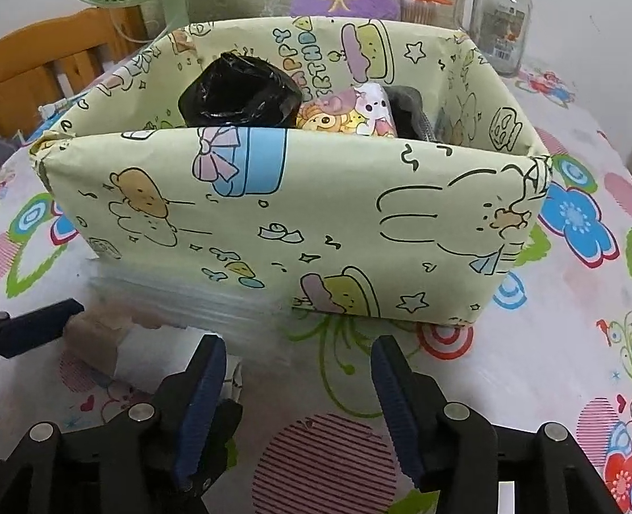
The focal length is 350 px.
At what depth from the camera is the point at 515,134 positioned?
0.337ft

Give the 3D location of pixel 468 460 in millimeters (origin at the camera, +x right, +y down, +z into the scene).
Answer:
(32, 42, 59)

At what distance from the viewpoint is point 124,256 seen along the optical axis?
14.8 centimetres

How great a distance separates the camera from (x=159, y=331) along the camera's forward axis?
14.7cm

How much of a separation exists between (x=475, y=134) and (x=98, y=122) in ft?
0.582

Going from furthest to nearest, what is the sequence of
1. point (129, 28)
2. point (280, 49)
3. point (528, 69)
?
point (129, 28) → point (528, 69) → point (280, 49)

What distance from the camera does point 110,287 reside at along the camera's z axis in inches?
7.10

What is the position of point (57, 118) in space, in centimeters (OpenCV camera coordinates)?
(-33.8, -18.4, 34.2)

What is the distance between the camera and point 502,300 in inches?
6.63

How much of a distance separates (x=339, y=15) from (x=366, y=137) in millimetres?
367

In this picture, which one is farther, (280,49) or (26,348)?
(280,49)

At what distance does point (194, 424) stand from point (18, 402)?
0.152 m

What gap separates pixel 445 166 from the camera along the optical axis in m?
0.088

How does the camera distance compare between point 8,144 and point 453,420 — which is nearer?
point 453,420

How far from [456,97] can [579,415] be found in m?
0.183

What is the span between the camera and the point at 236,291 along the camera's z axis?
158 mm

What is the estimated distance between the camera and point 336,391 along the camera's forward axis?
14.5 cm

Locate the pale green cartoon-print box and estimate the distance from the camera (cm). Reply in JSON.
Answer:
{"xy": [300, 230], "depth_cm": 11.5}
